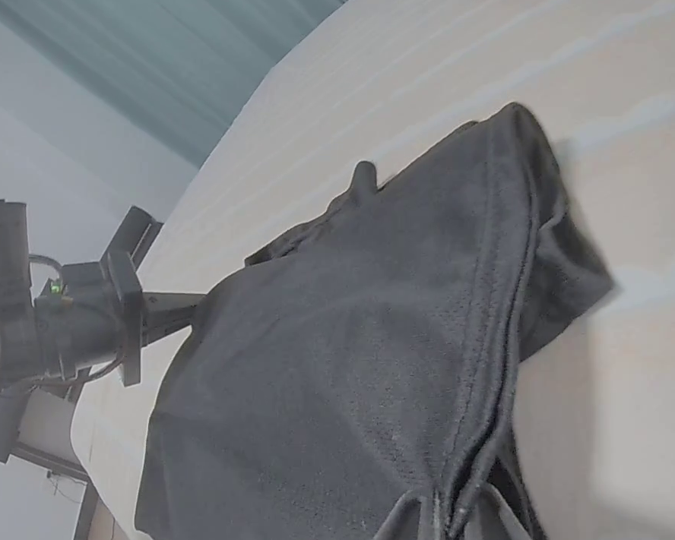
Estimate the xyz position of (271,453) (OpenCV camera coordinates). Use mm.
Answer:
(-31, 80, 167)

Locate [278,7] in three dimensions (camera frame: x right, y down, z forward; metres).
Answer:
(-0.308, -1.139, 1.590)

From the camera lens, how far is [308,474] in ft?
0.474

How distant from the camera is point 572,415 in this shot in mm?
90

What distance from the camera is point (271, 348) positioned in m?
0.205

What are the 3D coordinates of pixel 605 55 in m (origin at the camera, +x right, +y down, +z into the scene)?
(0.124, -0.108, 0.149)

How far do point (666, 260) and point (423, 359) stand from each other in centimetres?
8.2

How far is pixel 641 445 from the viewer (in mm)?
71

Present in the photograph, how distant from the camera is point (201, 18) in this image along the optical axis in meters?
1.734

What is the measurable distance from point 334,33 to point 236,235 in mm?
638

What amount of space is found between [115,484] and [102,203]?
250.8cm

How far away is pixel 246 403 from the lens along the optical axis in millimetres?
200

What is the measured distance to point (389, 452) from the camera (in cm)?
11.8

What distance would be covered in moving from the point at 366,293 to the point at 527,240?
0.074m

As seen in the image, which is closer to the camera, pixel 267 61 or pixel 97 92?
pixel 267 61

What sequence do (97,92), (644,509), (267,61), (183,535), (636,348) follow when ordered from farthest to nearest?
(97,92) > (267,61) > (183,535) > (636,348) > (644,509)

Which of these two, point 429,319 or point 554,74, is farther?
point 554,74

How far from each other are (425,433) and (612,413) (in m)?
0.055

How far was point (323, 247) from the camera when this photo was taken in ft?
0.720

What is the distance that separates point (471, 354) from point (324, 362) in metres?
0.071

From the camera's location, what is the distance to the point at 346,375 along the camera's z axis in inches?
5.92

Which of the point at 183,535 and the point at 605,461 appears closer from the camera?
the point at 605,461

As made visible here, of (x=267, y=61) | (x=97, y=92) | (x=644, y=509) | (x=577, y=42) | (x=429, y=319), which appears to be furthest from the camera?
(x=97, y=92)
